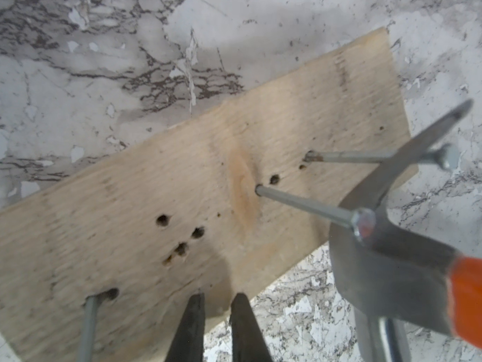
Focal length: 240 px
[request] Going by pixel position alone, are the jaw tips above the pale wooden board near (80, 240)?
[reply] No.
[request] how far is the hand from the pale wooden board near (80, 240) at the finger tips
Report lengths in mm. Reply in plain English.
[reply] My estimate: 55 millimetres.
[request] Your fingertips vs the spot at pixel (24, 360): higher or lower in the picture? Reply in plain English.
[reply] In the picture, the fingertips appear higher than the spot at pixel (24, 360).
